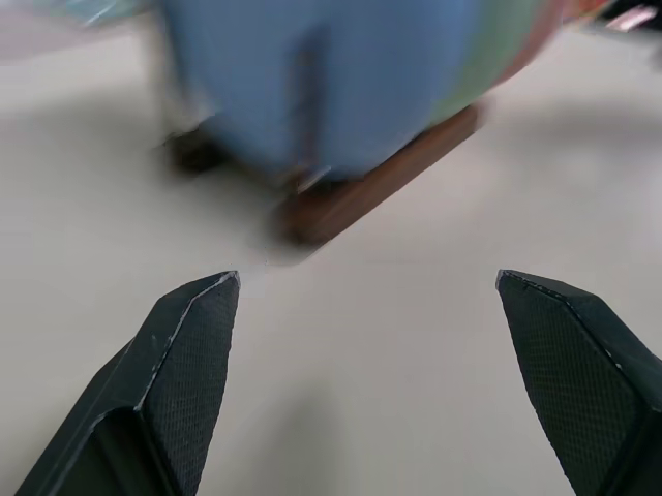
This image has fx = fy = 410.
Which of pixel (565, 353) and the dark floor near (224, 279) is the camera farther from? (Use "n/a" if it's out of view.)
n/a
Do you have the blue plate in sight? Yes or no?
yes
